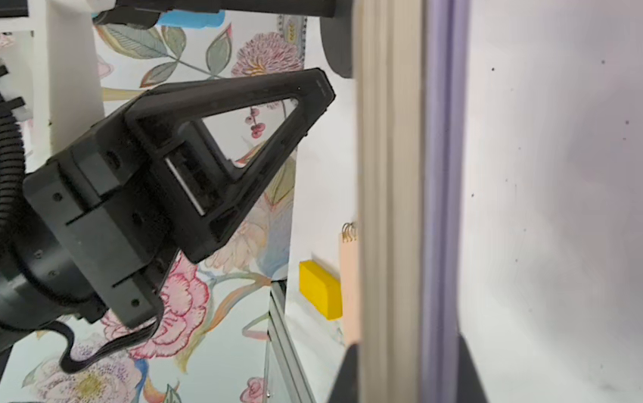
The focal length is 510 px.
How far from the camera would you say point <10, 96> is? 7.9 in
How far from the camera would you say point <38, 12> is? 7.3 in
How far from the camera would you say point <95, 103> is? 8.4 in
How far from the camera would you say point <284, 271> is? 30.2 in
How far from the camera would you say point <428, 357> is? 2.6 in
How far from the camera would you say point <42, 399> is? 29.0 in
